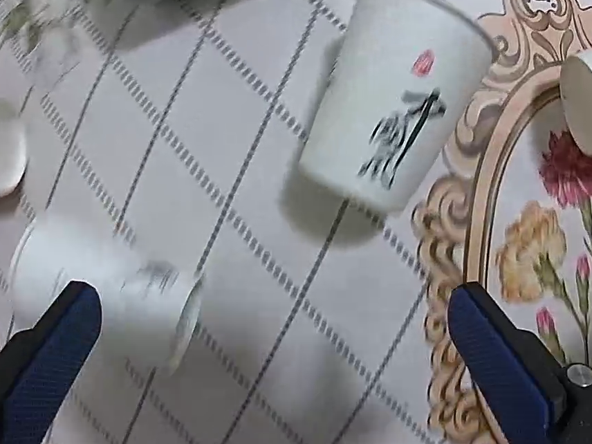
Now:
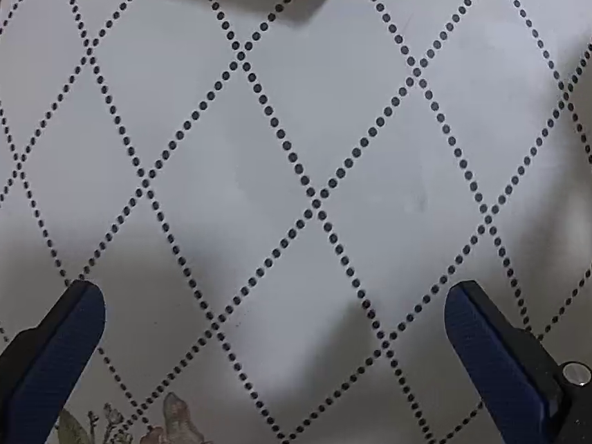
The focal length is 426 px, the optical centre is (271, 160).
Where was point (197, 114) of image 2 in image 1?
[134, 420]
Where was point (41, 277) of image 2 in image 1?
out of view
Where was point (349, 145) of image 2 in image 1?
[221, 435]
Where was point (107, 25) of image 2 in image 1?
hidden
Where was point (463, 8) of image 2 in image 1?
[278, 342]
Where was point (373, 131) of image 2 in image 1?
[233, 427]
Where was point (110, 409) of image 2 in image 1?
out of view
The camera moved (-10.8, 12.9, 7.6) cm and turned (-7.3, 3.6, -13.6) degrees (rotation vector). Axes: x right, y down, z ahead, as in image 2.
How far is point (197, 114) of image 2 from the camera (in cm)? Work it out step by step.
Match in image 1: (134, 420)
Lens distortion: too large to triangulate
Estimated depth: about 16.4 cm
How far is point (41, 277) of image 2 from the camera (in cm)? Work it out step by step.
Match in image 1: out of view, so can't triangulate
Estimated depth: about 17.1 cm
